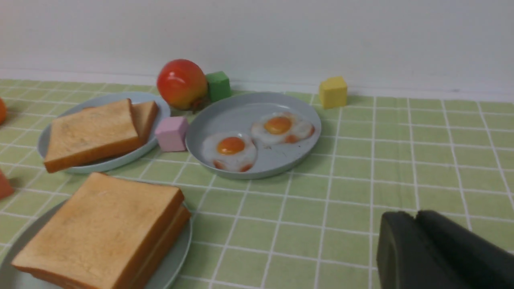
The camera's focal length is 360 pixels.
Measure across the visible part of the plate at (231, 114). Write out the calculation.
Actual span: about 18.7 cm
Opposite edges: (186, 145), (321, 126)
Span in pixels = sqrt((321 - 186)^2 + (145 - 126)^2) = 136 px
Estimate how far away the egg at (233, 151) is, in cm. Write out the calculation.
Actual span: about 7.4 cm
Opposite edges: (202, 150), (256, 152)
Span in pixels = sqrt((256 - 202)^2 + (152 - 150)^2) = 54 px
Distance from the camera = focal length * actual span / span in pixels = 360 * 7.4 / 54 = 49.3 cm
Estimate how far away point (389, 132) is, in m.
0.499
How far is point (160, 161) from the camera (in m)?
0.495
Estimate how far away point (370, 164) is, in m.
0.453
